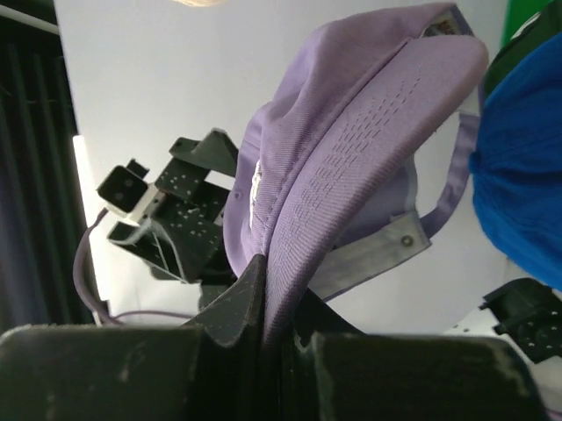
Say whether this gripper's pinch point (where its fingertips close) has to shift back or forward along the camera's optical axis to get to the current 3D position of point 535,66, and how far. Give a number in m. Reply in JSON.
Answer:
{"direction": "forward", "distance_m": 0.056}

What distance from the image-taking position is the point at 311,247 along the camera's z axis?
92 mm

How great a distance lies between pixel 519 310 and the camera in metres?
0.39

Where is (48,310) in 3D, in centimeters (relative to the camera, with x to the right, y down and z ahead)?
(-137.7, 57.9, 201.7)

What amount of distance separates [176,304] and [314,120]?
0.82m

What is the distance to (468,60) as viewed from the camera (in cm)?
9.3

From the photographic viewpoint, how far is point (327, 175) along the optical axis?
0.347ft

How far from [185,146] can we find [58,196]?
204.0 centimetres

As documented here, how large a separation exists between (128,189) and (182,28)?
458mm

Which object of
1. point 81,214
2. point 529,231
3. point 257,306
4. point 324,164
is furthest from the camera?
point 81,214

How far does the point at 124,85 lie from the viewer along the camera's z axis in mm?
723

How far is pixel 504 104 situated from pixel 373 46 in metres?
0.14

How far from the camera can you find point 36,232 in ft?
6.12

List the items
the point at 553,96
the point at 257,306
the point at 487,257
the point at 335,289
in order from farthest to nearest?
the point at 487,257 > the point at 553,96 > the point at 335,289 > the point at 257,306

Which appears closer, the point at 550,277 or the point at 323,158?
the point at 323,158

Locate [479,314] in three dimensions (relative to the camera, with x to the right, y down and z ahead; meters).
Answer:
(0.249, 0.127, 0.428)

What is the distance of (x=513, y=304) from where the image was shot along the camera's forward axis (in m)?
0.40

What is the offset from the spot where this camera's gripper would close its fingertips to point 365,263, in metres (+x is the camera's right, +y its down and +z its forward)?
(0.044, 0.004, 0.016)

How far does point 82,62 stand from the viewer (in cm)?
72.4

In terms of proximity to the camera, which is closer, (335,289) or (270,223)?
(270,223)

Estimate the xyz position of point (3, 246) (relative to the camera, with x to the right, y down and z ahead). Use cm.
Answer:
(-136.1, 16.4, 167.0)

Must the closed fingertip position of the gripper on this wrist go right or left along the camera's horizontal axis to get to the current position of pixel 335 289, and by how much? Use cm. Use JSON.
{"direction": "right", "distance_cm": 3.0}

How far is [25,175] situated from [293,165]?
83.28 inches

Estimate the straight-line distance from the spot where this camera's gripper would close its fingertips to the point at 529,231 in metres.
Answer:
0.17

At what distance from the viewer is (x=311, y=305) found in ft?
0.29

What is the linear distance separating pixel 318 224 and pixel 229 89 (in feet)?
2.17

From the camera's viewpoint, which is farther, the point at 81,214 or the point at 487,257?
the point at 81,214
